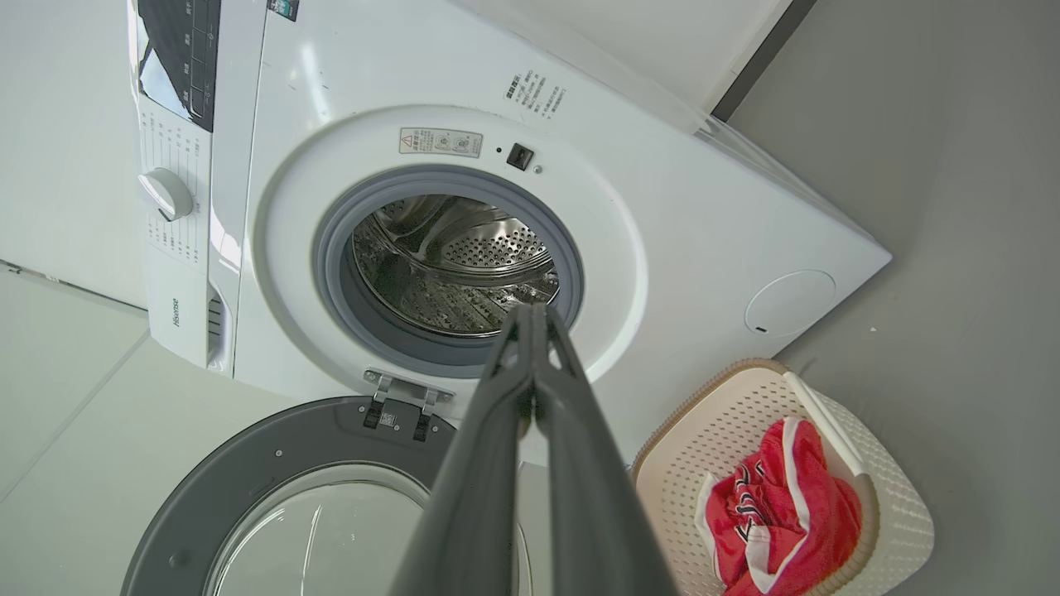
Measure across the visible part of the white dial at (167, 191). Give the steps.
True span ≈ 5.2 cm
Endpoints: (155, 170), (181, 216)
Apparent span = √((181 - 155)² + (216 - 170)²) = 53 px
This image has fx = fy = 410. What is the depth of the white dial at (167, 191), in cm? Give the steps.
Distance from the camera = focal length × true span / apparent span = 410 × 5.2 / 53 = 40.2 cm
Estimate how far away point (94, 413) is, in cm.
121.2
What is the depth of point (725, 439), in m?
0.567
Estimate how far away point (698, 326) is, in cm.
54.3
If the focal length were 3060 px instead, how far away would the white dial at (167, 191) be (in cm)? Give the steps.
Distance from the camera = focal length × true span / apparent span = 3060 × 5.2 / 53 = 300.2 cm
